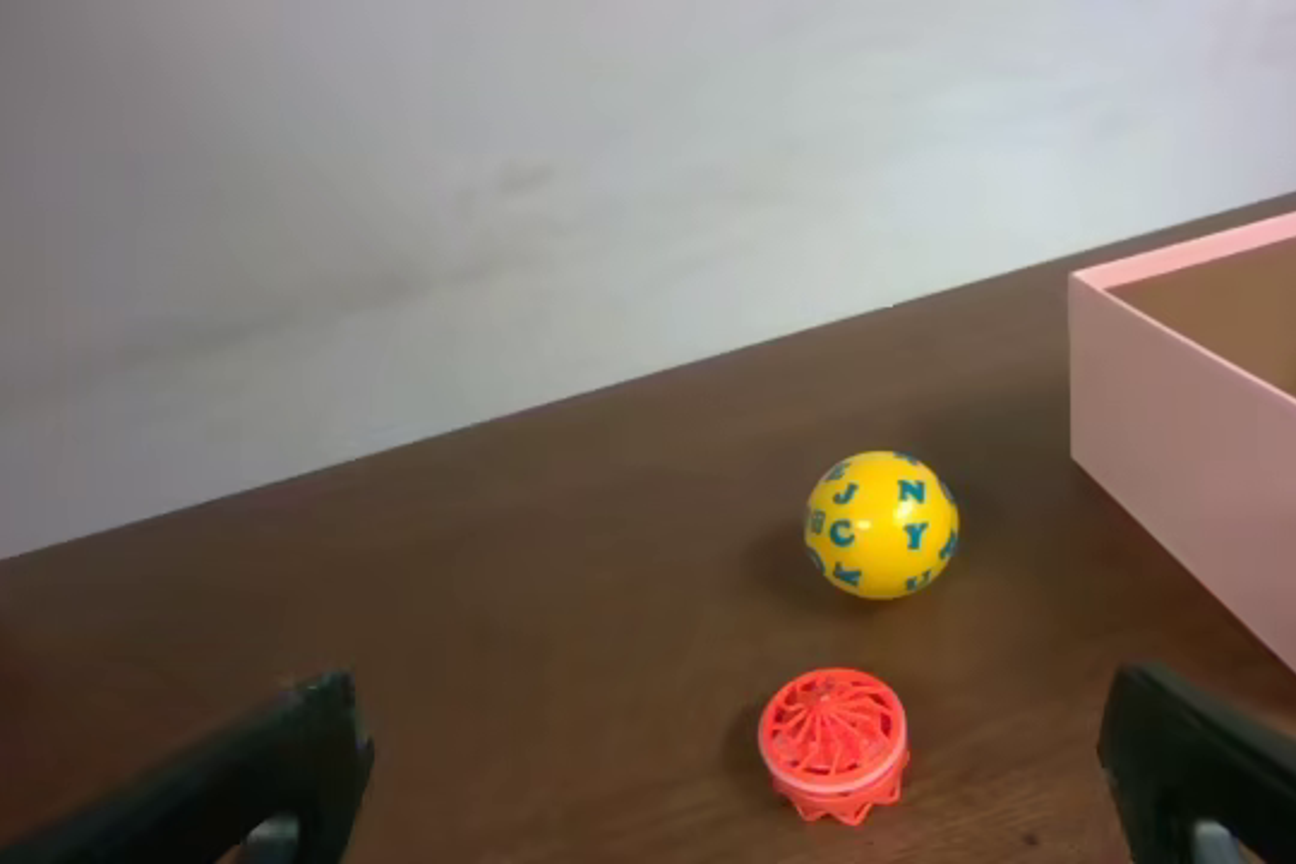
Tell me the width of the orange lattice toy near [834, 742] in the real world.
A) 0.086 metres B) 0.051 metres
B
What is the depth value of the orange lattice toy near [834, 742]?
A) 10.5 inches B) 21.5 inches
A
